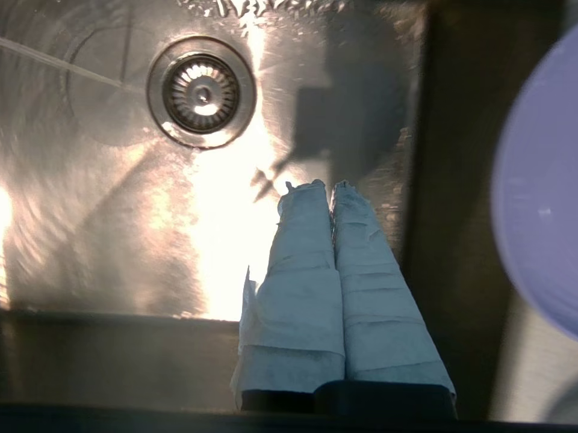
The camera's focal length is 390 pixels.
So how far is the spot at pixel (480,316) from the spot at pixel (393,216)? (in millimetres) 170 mm.
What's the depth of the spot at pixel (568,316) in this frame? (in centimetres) 23.0 cm.
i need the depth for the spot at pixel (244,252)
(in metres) 0.458 m.
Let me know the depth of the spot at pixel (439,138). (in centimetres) 37.0 cm.
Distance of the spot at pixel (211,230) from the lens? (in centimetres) 45.5 cm.
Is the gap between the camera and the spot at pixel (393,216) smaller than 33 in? Yes.
